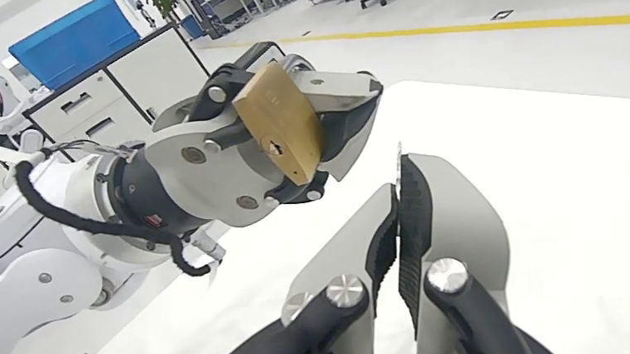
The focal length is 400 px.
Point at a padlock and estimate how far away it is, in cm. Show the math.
Pixel: (277, 132)
Edge pixels: (250, 79), (317, 166)
Apparent span = √((317 - 250)² + (166 - 79)²) = 110 px
Actual span ≈ 4.8 cm
Depth = focal length × actual span / apparent span = 400 × 4.8 / 110 = 17.5 cm
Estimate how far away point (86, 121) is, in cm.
183.1
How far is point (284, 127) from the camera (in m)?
0.17
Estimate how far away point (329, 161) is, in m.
0.19
